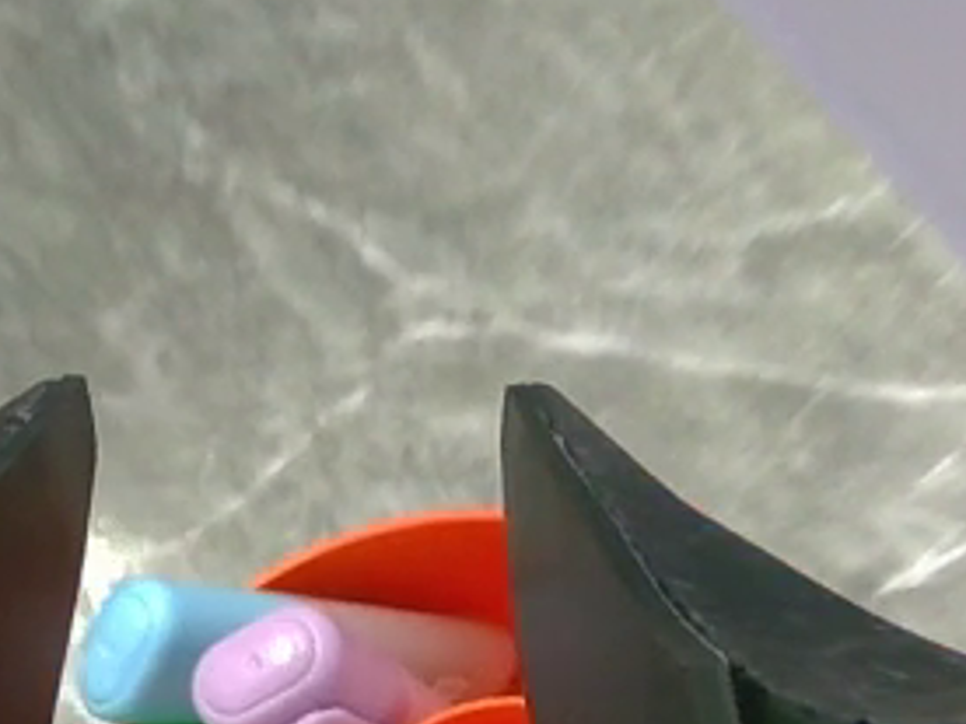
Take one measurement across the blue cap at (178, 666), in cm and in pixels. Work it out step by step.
Real size ≈ 2.1 cm
Edge pixels: (171, 723), (189, 584)
Size in pixels = √((189 − 171)² + (723 − 584)²) = 140 px
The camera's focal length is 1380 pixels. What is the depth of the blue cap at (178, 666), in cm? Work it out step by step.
Distance from the camera = focal length × real size ÷ size in pixels = 1380 × 2.1 ÷ 140 = 20.7 cm
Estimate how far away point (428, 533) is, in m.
0.260
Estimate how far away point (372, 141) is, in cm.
43.6
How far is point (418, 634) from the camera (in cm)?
23.0
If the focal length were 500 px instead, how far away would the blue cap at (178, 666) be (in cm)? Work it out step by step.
Distance from the camera = focal length × real size ÷ size in pixels = 500 × 2.1 ÷ 140 = 7.5 cm
